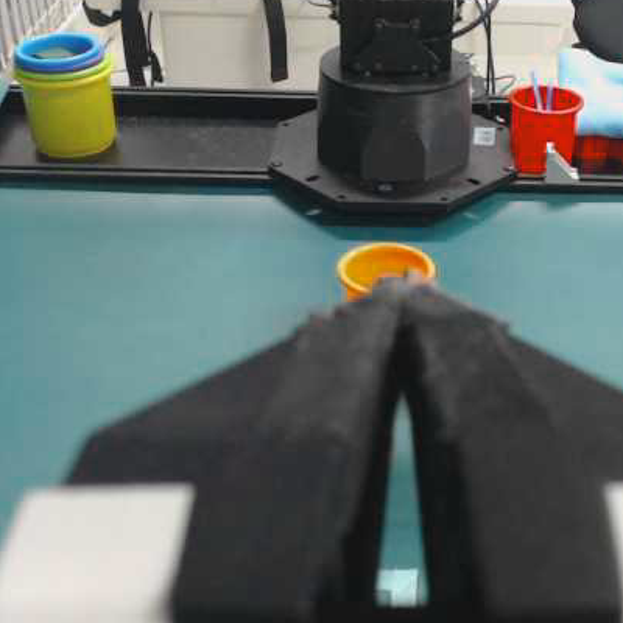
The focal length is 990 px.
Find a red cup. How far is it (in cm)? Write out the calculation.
Location: (544, 125)
Edge pixels: (510, 130), (575, 130)
Span in pixels = 575 - 510 = 65 px
Actual span ~ 5.5 cm
Depth = focal length * actual span / span in pixels = 990 * 5.5 / 65 = 83.8 cm
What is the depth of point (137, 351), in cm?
64.1
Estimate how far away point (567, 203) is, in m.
0.830
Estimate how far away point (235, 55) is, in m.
2.486
